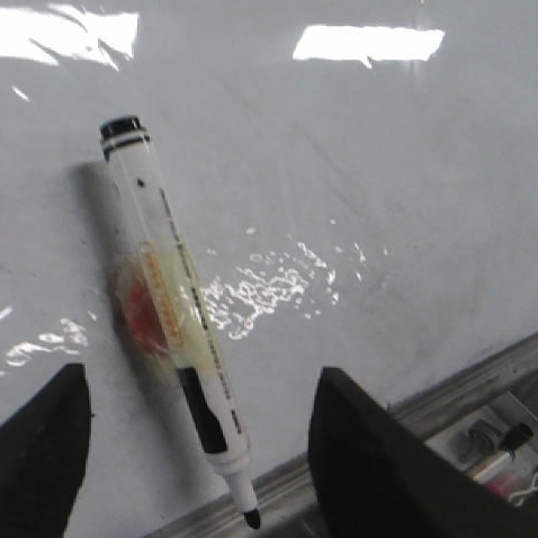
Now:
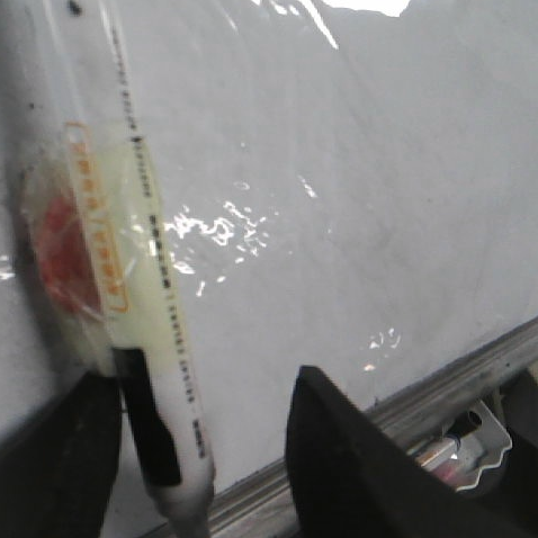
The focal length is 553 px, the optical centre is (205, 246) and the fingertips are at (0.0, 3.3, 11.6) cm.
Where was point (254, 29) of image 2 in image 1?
[253, 153]
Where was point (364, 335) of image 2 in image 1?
[370, 355]
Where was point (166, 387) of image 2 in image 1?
[211, 389]
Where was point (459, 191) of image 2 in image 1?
[443, 236]
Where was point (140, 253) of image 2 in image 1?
[187, 310]
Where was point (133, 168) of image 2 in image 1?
[179, 262]
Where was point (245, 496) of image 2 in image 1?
[285, 477]
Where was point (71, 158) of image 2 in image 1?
[144, 262]
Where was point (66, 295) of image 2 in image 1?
[146, 340]
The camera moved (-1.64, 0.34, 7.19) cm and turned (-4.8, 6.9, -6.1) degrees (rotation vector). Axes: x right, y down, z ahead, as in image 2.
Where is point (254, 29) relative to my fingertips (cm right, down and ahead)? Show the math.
Match in image 1: (253, 153)
Lens distortion: small
Corrected for the turn = (253, 153) rotated by (4.8, -6.9, 6.1) degrees = (199, 107)
Disparity in y = 107 − 29 = 78 px
Pixels from centre = 107 − 246 = -139 px
Depth = (focal length × move down − pixels from centre × move ahead) ÷ disparity = (553 × 0.34 − (-139) × 7.19) ÷ 78 = (188.02 − (-999.41)) ÷ 78 = 1187.43 ÷ 78 = 15.2 cm
Right of the camera = (x − centre x) × depth ÷ focal length = (254 − 205) × 15.2 ÷ 553 = 1.3 cm
Down from the camera = (y − centre y) × depth ÷ focal length = (29 − 246) × 15.2 ÷ 553 = -6.0 cm
Offset = (right, down, depth) − fingertips = (1.3, -6.0, 15.2) − (0.0, 3.3, 11.6) = (1.3, -9.3, 3.6) cm
Between the fingers? no
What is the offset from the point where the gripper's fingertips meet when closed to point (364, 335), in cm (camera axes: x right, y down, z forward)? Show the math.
Match in image 1: (370, 355)
Lens distortion: small
Corrected for the turn = (370, 355) rotated by (4.8, -6.9, 6.1) degrees = (289, 318)
Disparity in x = 289 − 364 = -75 px
Pixels from centre = 289 − 205 = 84 px
Depth = (focal length × move right − pixels from centre × move ahead) ÷ disparity = (553 × (-1.64) − 84 × 7.19) ÷ (-75) = (-906.92 − 603.96) ÷ (-75) = -1510.88 ÷ (-75) = 20.1 cm
Right of the camera = (x − centre x) × depth ÷ focal length = (364 − 205) × 20.1 ÷ 553 = 5.8 cm
Down from the camera = (y − centre y) × depth ÷ focal length = (335 − 246) × 20.1 ÷ 553 = 3.2 cm
Offset = (right, down, depth) − fingertips = (5.8, 3.2, 20.1) − (0.0, 3.3, 11.6) = (5.8, -0.1, 8.5) cm
Between the fingers? no
